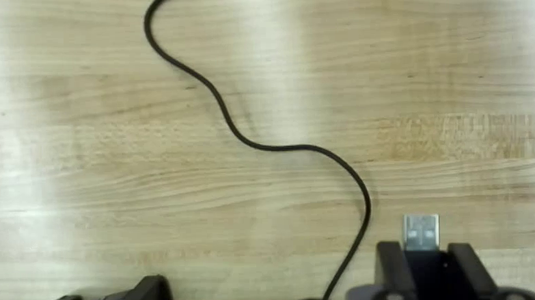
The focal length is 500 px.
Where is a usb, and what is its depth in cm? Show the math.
Position in the image: (421, 231)
Edges: (402, 232), (439, 232)
Size in the image = 439 - 402 = 37 px
Actual size ≈ 1.2 cm
Distance from the camera = focal length · actual size / size in the image = 500 · 1.2 / 37 = 16.2 cm
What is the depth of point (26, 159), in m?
0.28
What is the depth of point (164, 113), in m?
0.28
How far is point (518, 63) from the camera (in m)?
0.28
